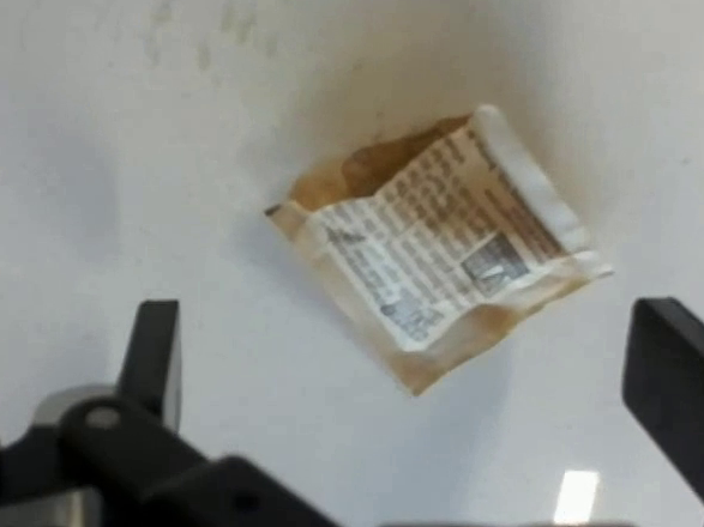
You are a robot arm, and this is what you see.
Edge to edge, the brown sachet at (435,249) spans 4.8 cm.
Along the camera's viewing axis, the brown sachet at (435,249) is 16.8 cm out.
